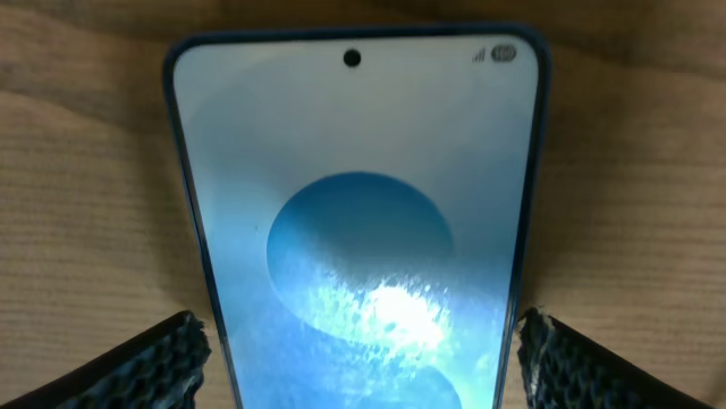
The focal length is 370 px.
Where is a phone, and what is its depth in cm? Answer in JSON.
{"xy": [359, 132], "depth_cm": 7.7}
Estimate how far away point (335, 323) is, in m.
0.09
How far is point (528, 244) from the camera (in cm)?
9.4
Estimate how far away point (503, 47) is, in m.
0.07
